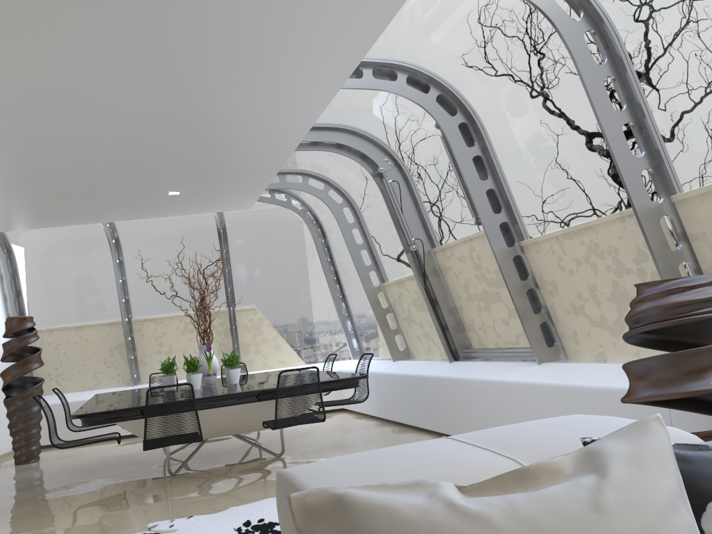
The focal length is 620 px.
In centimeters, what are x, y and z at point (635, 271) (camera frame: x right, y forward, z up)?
(185, 408, -3)

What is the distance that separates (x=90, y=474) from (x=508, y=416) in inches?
170

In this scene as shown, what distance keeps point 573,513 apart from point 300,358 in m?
9.03

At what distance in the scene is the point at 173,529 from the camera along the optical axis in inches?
159

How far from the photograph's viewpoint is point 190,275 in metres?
9.34

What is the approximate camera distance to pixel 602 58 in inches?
149

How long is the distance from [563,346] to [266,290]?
5.42 metres

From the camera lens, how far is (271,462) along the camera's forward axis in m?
5.93

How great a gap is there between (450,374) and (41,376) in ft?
21.5

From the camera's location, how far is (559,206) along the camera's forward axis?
4.61 meters

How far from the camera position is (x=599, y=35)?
3675 millimetres

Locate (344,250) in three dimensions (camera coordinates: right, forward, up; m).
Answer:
(-0.17, 8.94, 0.24)

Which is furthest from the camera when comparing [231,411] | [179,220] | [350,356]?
[350,356]

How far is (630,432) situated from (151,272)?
29.5 feet

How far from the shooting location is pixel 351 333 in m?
9.71

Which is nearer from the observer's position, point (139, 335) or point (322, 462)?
point (322, 462)

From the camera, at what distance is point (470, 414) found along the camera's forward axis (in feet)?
18.4

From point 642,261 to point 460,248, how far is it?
2112mm

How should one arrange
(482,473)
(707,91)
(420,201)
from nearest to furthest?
(482,473), (707,91), (420,201)

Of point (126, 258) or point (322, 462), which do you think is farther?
point (126, 258)

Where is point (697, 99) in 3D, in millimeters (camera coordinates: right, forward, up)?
(1852, 3342, 910)

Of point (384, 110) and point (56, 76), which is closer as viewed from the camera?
point (56, 76)

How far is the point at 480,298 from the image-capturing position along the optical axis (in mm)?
5934
